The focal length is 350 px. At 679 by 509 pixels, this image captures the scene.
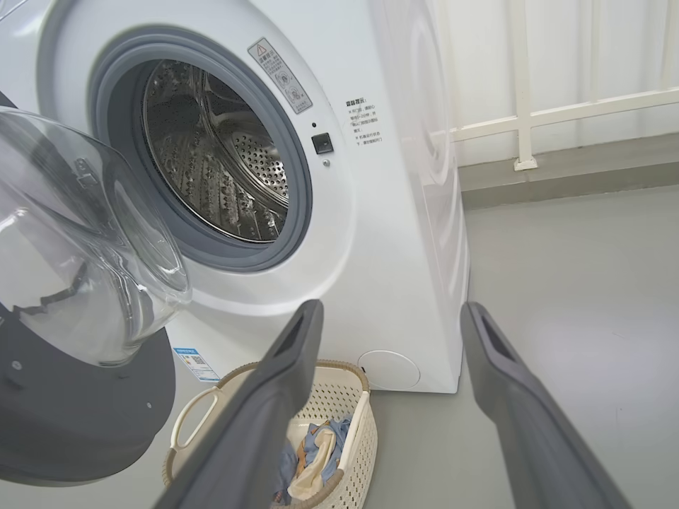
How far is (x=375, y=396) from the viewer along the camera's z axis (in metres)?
0.623

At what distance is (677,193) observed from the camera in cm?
82.9

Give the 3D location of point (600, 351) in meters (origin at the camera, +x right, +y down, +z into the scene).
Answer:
(0.435, 0.164, 0.542)

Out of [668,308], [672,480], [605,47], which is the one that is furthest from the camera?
[605,47]

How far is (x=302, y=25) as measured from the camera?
325mm

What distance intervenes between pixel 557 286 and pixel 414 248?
472mm

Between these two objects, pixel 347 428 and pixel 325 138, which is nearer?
pixel 325 138

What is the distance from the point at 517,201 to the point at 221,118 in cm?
86.0

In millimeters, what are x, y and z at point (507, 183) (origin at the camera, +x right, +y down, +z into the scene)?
(511, -217, 1030)

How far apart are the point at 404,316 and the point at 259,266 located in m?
0.230

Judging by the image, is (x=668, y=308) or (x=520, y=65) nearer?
(x=668, y=308)

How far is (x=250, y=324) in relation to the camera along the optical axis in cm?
61.3

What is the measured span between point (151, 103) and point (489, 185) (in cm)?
90.1

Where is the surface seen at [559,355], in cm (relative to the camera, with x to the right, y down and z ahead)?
(37.5, 17.4, 56.6)

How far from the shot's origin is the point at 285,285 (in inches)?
21.98

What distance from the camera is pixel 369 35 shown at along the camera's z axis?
311 millimetres

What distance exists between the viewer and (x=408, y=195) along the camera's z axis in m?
0.384

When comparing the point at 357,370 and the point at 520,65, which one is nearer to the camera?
the point at 357,370

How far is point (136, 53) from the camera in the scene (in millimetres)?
412

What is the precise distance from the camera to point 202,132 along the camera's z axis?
2.348 feet

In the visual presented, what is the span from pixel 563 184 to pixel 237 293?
939 millimetres

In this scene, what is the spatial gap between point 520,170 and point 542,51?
341mm

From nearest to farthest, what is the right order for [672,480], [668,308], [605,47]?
1. [672,480]
2. [668,308]
3. [605,47]
